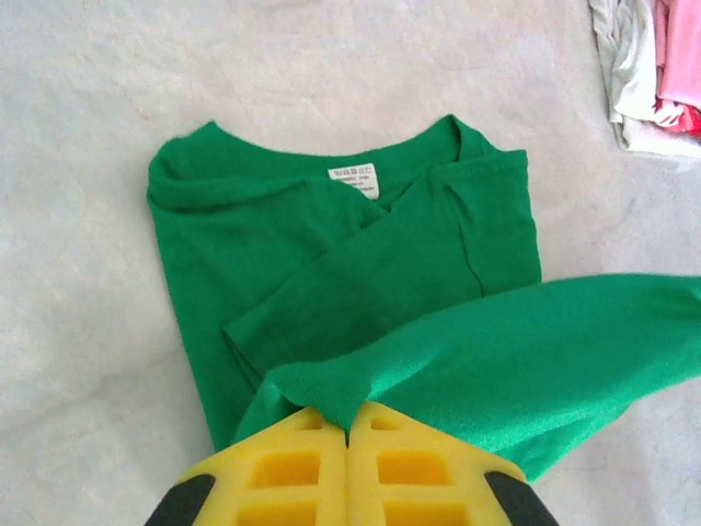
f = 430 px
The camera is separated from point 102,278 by 0.181 m.
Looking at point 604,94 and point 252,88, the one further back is point 604,94.
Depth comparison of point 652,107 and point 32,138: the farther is point 652,107.
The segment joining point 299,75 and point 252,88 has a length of 0.031 m.
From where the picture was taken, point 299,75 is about 0.240 m away.
